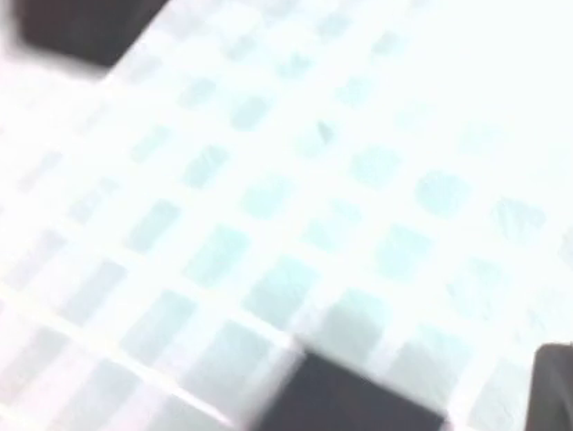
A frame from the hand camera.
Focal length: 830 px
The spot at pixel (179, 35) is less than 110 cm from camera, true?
Yes.
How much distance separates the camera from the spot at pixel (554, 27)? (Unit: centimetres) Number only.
51.2
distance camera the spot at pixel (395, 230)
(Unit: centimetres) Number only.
41.9
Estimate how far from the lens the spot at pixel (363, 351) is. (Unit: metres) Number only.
0.376
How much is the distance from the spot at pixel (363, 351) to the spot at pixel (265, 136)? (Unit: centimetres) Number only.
15.0
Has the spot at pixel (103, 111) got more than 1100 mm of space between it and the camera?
No.
